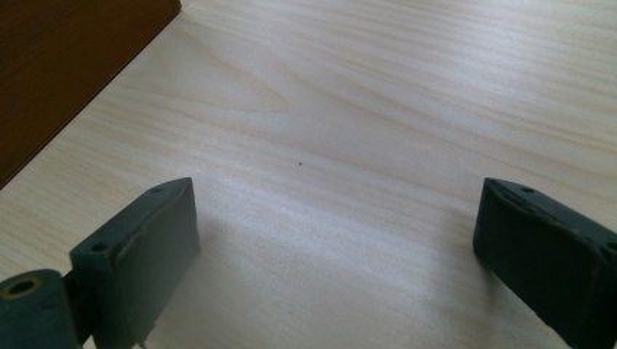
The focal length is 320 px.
1. depth from camera for the point at (40, 224)
Options: 0.251 metres | 0.066 metres | 0.161 metres | 0.103 metres
0.103 metres
2. Depth to the point at (482, 44), please.
Options: 0.280 metres | 1.132 metres | 0.139 metres | 0.563 metres
0.139 metres
3. Camera-to-point at (562, 118) range?
Options: 0.038 metres | 0.212 metres | 0.120 metres | 0.068 metres
0.120 metres
4. Taking 0.2 metres as the threshold, is the point at (582, 90) beyond it from the camera?
Options: Yes | No
No
5. What is the Euclidean distance between the point at (360, 247) and the point at (562, 118)?
Options: 0.029 metres | 0.053 metres | 0.095 metres
0.095 metres
6. How far is the point at (208, 281) from where the picture was taken?
Options: 0.031 metres | 0.094 metres | 0.054 metres
0.094 metres
